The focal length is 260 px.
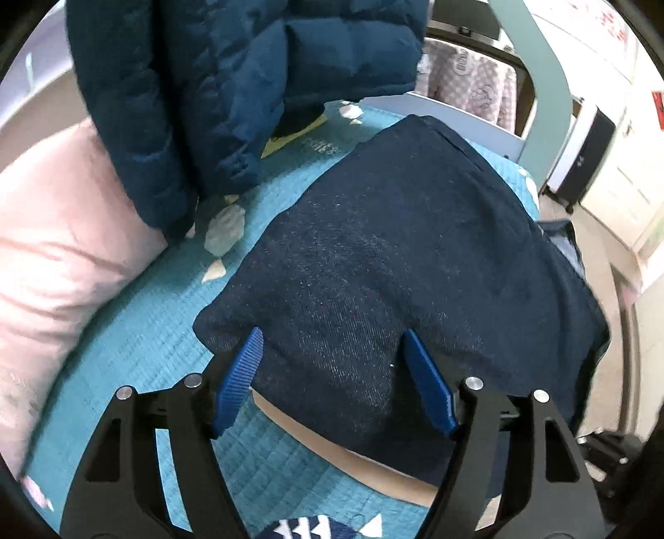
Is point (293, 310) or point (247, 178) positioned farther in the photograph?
point (247, 178)

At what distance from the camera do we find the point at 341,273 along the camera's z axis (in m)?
0.113

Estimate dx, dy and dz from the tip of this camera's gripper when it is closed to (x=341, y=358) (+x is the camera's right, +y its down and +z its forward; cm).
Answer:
(0.4, 0.3, -2.9)

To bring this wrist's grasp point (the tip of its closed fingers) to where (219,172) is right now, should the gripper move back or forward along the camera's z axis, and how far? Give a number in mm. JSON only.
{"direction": "forward", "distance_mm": 46}

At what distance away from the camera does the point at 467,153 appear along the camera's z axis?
0.156m

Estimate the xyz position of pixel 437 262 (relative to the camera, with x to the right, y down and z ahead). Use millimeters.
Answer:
(54, -3, 123)

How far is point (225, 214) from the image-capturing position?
33.8 centimetres

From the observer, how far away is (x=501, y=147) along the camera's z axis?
1.535 ft

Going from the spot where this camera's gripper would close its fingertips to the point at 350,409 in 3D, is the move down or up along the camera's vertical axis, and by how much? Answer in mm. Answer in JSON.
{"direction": "down", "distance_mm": 25}

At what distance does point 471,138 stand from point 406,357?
61.7cm

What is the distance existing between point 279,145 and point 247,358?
1.470 feet

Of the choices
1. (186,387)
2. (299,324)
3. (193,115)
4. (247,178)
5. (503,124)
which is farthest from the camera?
(503,124)

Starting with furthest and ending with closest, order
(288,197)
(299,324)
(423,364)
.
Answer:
(288,197)
(299,324)
(423,364)

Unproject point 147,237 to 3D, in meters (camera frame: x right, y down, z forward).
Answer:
(-0.204, -0.034, 0.227)

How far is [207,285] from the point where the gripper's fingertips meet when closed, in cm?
20.1

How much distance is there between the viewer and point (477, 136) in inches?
19.08

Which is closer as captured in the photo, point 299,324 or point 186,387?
point 186,387

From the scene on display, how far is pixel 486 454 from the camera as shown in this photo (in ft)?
0.130

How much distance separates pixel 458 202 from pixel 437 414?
12.5cm

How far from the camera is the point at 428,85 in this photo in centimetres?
48.2

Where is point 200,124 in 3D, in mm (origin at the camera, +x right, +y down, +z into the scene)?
(-90, -98, 135)

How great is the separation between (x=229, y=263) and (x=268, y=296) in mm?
203

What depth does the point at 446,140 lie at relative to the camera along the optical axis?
0.158m

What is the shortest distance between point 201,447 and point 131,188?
0.563ft

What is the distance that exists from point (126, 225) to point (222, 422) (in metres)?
0.238

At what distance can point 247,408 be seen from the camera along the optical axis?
0.642ft

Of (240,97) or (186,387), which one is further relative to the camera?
(240,97)
